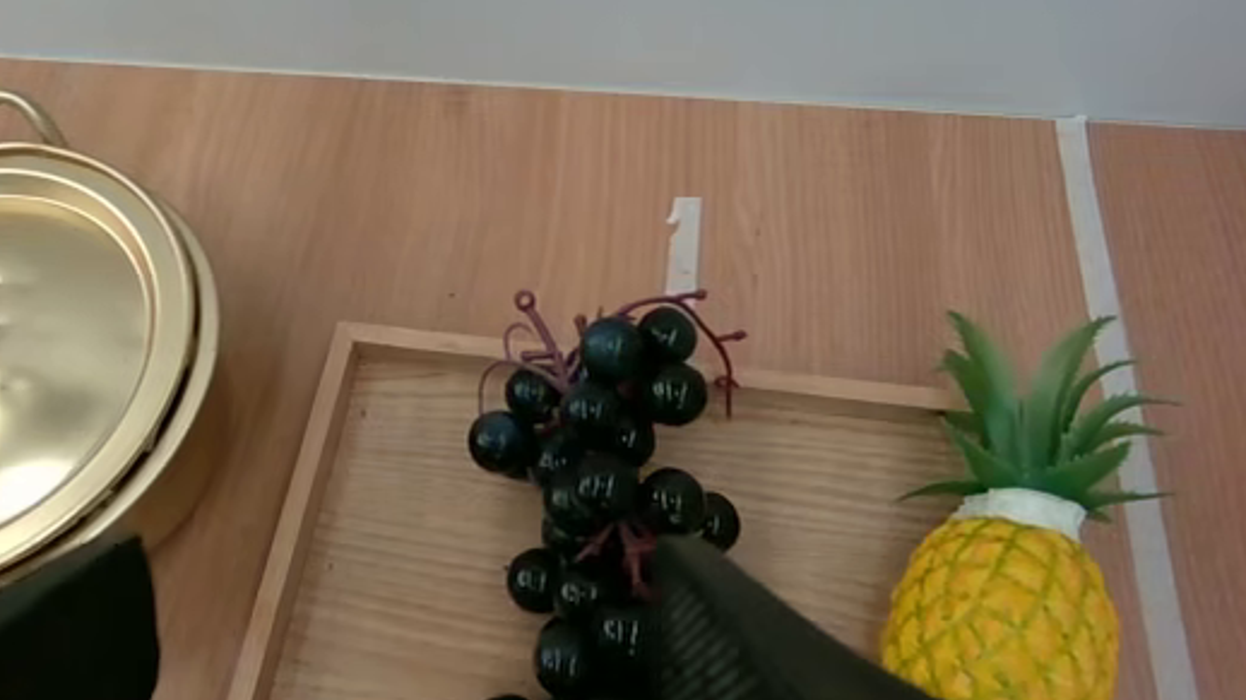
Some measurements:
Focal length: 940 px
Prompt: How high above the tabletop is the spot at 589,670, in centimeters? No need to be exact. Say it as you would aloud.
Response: Five centimetres.

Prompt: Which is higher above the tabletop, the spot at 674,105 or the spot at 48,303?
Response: The spot at 48,303.

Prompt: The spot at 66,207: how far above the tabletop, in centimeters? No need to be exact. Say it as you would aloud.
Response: Seven centimetres.

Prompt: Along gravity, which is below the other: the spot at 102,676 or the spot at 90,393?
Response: The spot at 90,393.

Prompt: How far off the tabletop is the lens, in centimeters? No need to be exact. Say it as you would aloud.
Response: Thirty-three centimetres.

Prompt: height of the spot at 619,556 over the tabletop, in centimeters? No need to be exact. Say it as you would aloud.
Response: Three centimetres.

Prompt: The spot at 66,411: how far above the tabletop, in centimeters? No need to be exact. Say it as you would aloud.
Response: Seven centimetres.

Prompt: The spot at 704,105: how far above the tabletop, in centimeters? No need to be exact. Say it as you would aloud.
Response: Zero centimetres.

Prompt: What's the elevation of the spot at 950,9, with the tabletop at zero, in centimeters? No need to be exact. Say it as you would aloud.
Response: Six centimetres.

